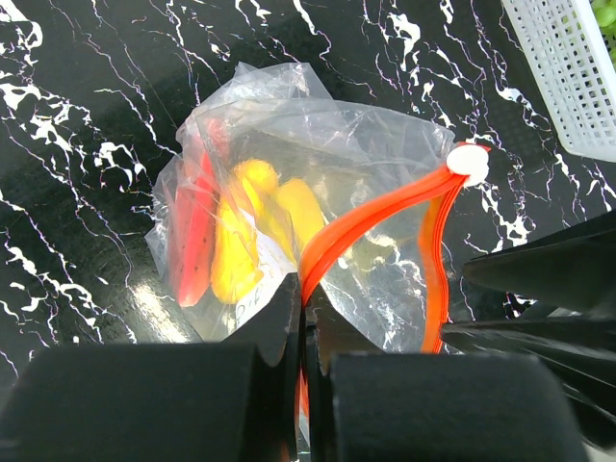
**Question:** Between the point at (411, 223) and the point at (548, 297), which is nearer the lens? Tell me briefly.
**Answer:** The point at (548, 297).

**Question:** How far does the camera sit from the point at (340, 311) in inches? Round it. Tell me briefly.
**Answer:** 16 inches from the camera.

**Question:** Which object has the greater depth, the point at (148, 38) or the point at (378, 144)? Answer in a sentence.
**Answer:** The point at (378, 144) is more distant.

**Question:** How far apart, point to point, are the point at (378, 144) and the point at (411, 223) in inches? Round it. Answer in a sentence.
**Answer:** My estimate is 4 inches.

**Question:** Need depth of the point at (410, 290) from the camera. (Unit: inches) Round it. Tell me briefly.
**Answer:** Around 16 inches.

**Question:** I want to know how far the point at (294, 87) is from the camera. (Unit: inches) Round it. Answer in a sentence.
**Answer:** It's about 14 inches away.

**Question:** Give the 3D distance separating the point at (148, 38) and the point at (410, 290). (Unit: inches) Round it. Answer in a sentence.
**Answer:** It comes to 14 inches.

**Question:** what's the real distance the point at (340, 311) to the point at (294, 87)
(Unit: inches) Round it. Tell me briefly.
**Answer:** Approximately 9 inches.

